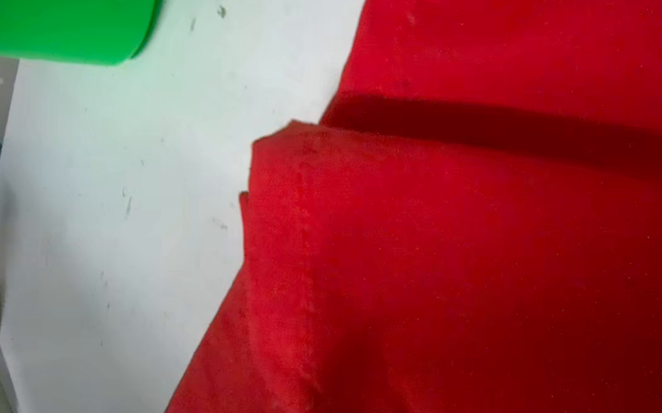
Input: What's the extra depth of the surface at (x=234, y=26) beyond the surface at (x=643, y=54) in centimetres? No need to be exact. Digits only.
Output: 11
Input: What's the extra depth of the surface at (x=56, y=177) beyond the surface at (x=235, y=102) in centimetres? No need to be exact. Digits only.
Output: 15
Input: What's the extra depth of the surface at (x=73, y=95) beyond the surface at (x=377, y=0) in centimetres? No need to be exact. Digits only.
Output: 20
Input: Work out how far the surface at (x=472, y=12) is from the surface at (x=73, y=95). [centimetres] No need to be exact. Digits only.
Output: 30
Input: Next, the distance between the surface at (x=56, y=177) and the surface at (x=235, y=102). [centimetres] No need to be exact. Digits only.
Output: 21
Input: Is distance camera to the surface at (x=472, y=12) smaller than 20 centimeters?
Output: Yes
